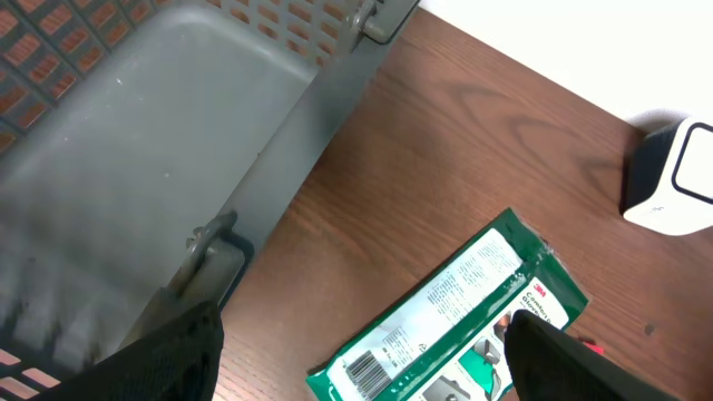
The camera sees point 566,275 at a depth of 16.4 inches.
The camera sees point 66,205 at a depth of 13.2 inches.
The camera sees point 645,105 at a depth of 18.9 inches.
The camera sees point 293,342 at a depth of 13.9 inches.
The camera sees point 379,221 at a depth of 15.9 inches.
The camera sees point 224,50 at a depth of 16.0 inches.
